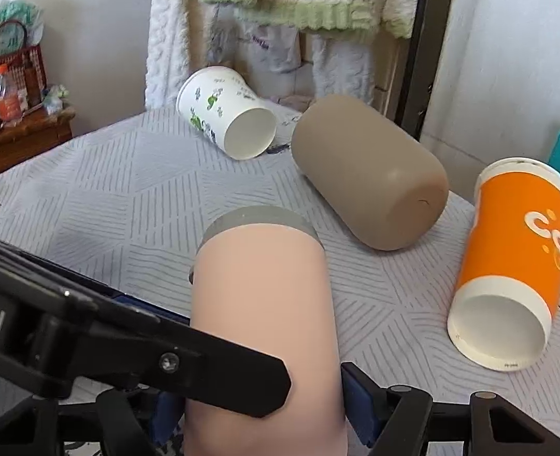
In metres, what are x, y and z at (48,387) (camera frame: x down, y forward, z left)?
(0.028, 0.057, 0.043)

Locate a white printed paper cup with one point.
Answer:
(229,113)

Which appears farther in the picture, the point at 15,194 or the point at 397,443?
the point at 15,194

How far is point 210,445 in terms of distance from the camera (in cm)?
9.6

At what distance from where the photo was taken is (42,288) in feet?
0.191

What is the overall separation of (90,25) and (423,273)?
1.374m

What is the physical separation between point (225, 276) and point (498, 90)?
2.844ft

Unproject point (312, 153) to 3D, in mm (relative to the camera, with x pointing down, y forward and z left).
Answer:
(-53, 268, -23)

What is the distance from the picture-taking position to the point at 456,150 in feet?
2.870

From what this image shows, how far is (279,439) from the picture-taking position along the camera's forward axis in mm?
95

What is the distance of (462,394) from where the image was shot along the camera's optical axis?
17.4 centimetres

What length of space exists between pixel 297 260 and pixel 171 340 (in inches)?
2.46

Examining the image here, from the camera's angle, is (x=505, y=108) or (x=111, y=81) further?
(x=111, y=81)

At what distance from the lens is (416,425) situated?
7.1 centimetres

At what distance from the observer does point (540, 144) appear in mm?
715

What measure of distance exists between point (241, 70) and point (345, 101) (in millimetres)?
1320

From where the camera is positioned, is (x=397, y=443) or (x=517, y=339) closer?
(x=397, y=443)

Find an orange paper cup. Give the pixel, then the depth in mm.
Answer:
(516, 261), 174 mm

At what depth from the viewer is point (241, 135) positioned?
31.8 centimetres

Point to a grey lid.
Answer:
(260, 218)

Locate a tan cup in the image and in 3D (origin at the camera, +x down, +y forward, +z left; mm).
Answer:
[371,183], at (-28, 227, -55)
